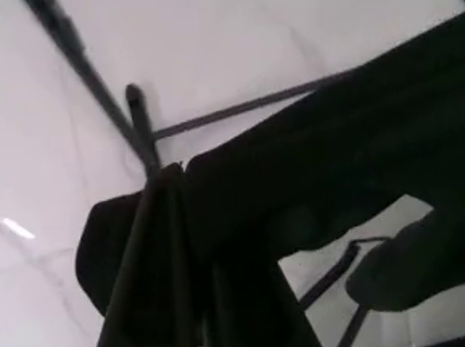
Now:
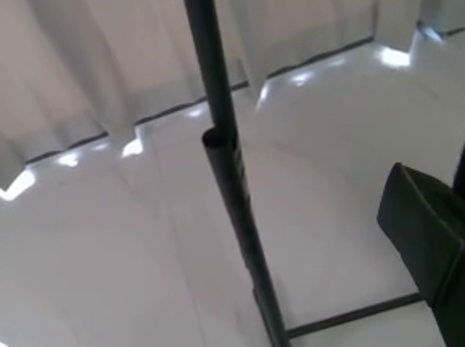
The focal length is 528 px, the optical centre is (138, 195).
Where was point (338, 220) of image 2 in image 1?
[214, 23]
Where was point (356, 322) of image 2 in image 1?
[220, 121]
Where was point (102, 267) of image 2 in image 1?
out of view
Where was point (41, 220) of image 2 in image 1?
out of view
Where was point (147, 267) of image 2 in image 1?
[25, 79]
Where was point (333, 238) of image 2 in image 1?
[207, 41]
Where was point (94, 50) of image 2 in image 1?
out of view
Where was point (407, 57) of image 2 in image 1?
out of view
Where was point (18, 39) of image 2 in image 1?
out of view
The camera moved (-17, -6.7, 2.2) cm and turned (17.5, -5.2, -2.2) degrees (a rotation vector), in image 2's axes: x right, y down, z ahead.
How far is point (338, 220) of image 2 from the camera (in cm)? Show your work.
Match in image 1: (214, 23)
Lens distortion: small
Corrected for the turn = (214, 23) rotated by (-17.5, 5.2, 2.2) degrees = (262, 192)
Shift in x = 262 − 338 = -76 px
Pixels from centre = 262 − 138 = 124 px
Depth = (focal length × move right − pixels from centre × move ahead) ÷ shift = (528 × (-17) − 124 × 2.2) ÷ (-76) = (-8976 − 272.8) ÷ (-76) = -9248.8 ÷ (-76) = 121.7 cm
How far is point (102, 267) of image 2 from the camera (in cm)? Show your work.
Match in image 1: out of view, so can't triangulate
Estimated depth ≈ 131.1 cm
